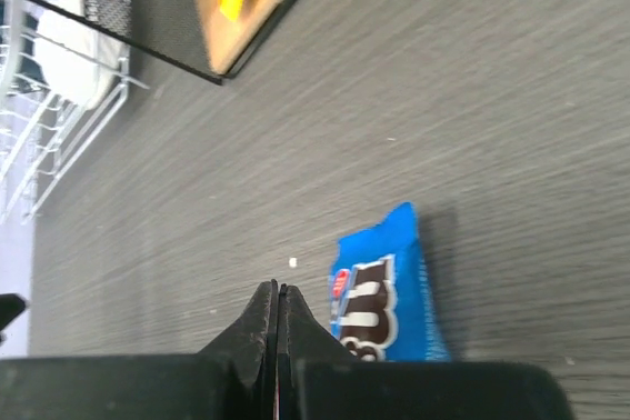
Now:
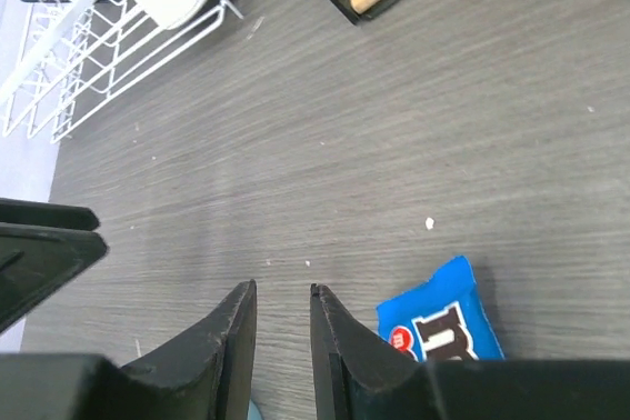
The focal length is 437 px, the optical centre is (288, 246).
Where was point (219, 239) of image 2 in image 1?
[151, 297]
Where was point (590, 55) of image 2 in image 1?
[385, 88]
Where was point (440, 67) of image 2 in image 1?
[285, 114]
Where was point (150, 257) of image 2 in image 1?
[106, 321]
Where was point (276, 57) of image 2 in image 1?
[174, 121]
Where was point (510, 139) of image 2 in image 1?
[340, 174]
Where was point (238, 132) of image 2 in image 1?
[154, 195]
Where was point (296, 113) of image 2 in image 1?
[192, 172]
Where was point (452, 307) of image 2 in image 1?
moved
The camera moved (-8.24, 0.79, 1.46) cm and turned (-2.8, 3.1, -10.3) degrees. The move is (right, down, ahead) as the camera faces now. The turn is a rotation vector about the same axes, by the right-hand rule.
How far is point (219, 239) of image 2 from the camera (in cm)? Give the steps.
Match in image 1: (151, 297)
Lens distortion: small
Corrected for the turn = (151, 297) rotated by (2.8, -3.1, 10.3) degrees = (120, 249)
Parallax in x = 120 - 219 = -99 px
Pixels from centre = 120 - 288 = -168 px
Depth = (focal length × move right - pixels from centre × move ahead) / parallax = (437 × (-8.24) - (-168) × 1.46) / (-99) = (-3600.88 - (-245.28)) / (-99) = -3355.6 / (-99) = 33.9 cm
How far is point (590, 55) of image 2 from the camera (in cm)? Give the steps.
Match in image 1: (385, 88)
Lens distortion: small
Corrected for the turn = (385, 88) rotated by (2.8, -3.1, 10.3) degrees = (391, 84)
Parallax in x = 391 - 590 = -199 px
Pixels from centre = 391 - 288 = 103 px
Depth = (focal length × move right - pixels from centre × move ahead) / parallax = (437 × (-8.24) - 103 × 1.46) / (-199) = (-3600.88 - 150.38) / (-199) = -3751.26 / (-199) = 18.9 cm
